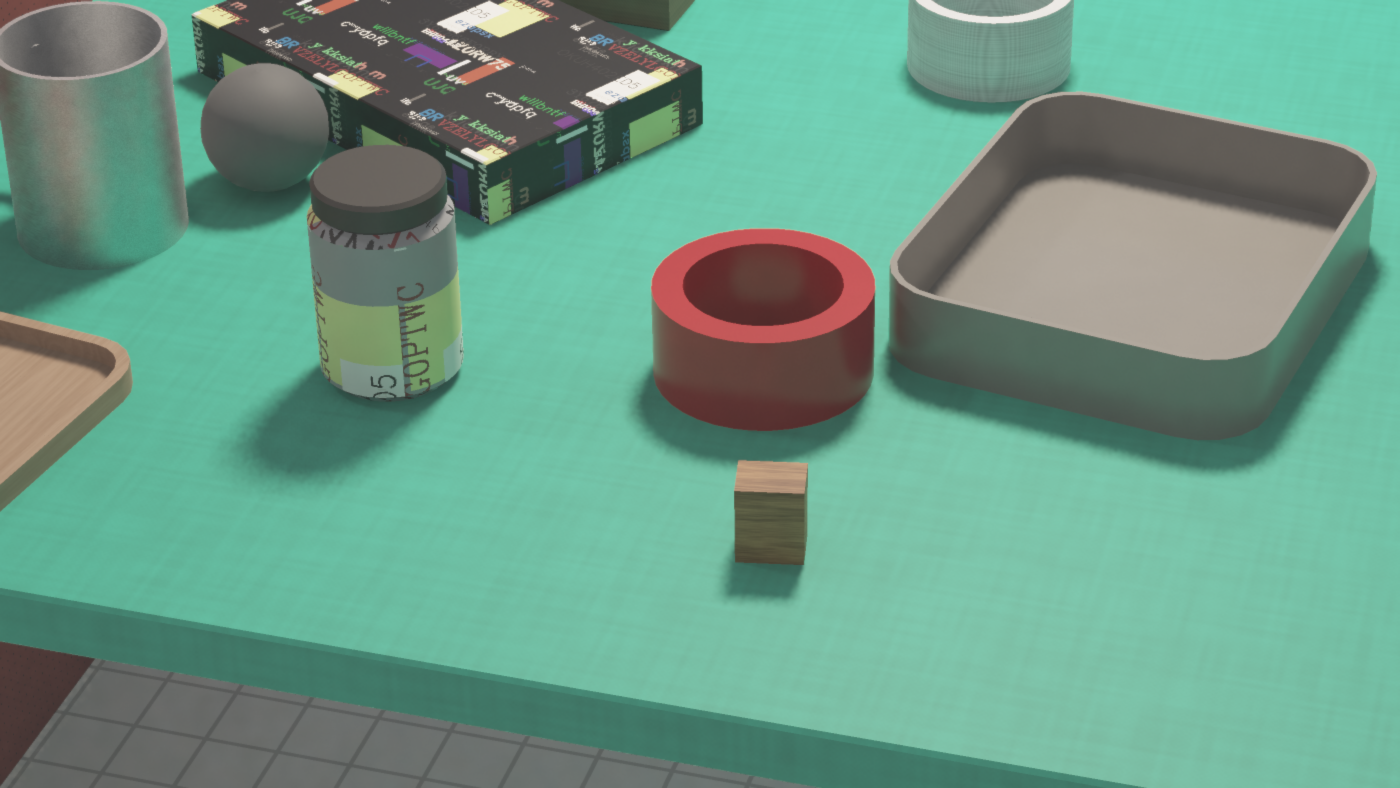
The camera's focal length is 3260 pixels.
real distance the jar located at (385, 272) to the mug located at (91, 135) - 20cm
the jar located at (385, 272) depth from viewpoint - 149cm
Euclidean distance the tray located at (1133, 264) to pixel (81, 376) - 52cm
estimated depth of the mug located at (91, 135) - 161cm
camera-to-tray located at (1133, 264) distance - 163cm
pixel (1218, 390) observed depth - 149cm
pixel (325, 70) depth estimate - 175cm
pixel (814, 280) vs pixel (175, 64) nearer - pixel (814, 280)
